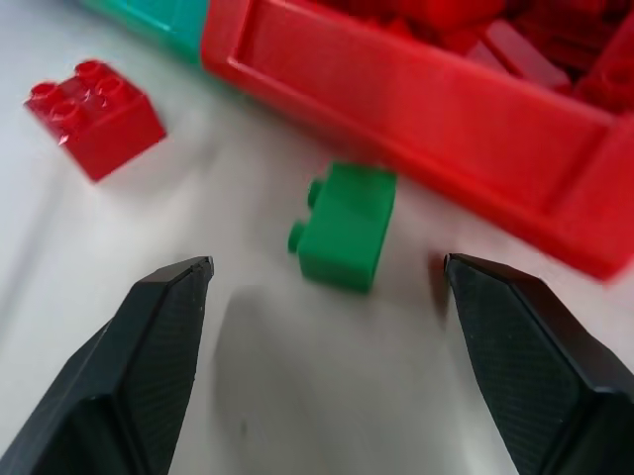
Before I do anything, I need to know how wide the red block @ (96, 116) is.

Approx. 2.9 cm

